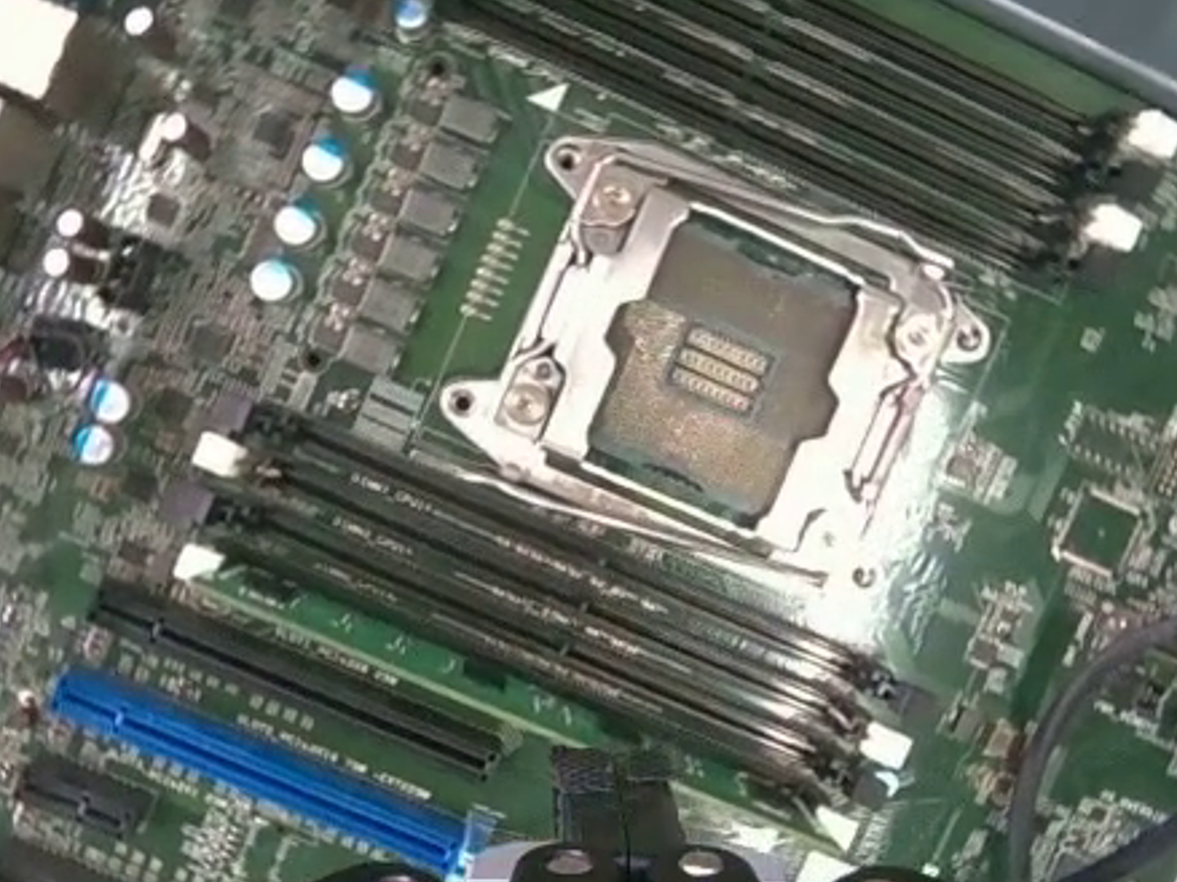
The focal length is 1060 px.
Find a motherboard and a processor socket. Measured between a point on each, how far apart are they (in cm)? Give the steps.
Motherboard: at (556, 317), depth ≈ 22.3 cm
Processor socket: at (727, 349), depth ≈ 22.7 cm
Difference in the image plane ≈ 3.7 cm
Depth difference = 22.7 - 22.3 = 0.4 cm
Distance = √(difference in the image plane² + depth difference²) = √(3.7² + 0.4²) = 3.7 cm
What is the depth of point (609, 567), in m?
0.23
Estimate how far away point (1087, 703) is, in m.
0.24
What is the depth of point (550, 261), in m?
0.23
